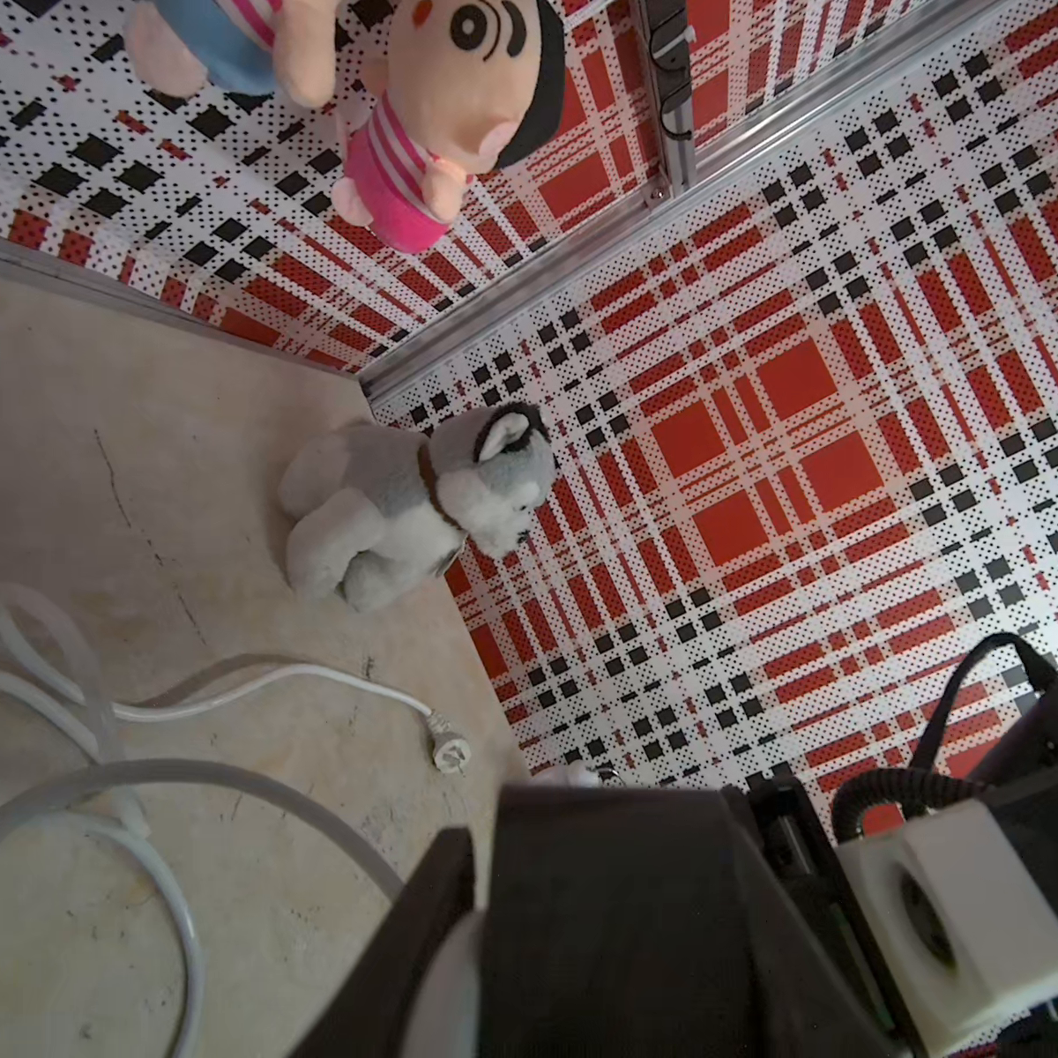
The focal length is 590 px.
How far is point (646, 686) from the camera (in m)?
0.756
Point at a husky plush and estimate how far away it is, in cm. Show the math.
Position in the image: (386, 497)
Edges: (294, 527), (549, 491)
Span in pixels = sqrt((549 - 294)**2 + (527 - 491)**2) = 258 px
Physical span ~ 21.2 cm
Depth = focal length * physical span / span in pixels = 590 * 21.2 / 258 = 48.5 cm
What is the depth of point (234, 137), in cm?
43.2
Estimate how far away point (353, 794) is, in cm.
45.0
